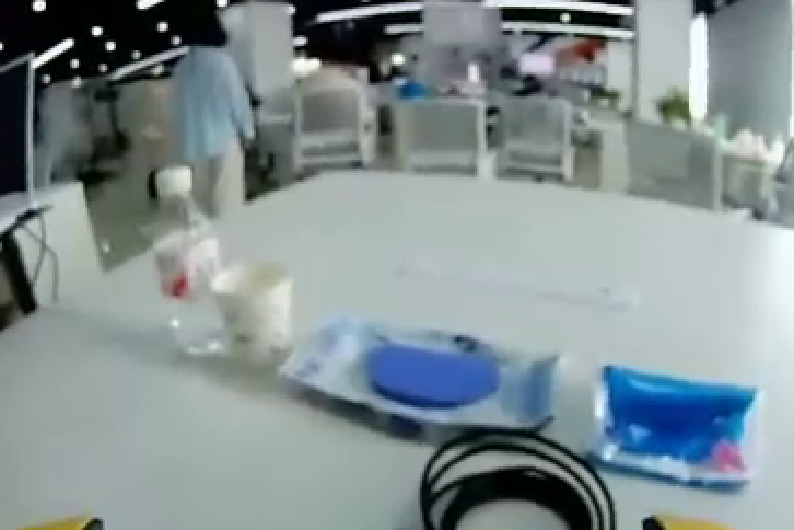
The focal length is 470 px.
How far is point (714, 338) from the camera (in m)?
0.395
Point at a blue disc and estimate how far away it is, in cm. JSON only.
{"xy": [412, 375], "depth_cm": 36.3}
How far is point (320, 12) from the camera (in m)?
4.785
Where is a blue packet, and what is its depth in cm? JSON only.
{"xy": [679, 430], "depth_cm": 27.3}
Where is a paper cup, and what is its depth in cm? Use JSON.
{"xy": [265, 318], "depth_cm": 37.5}
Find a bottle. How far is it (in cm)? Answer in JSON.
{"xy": [189, 244], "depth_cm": 38.2}
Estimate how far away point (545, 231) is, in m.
0.701
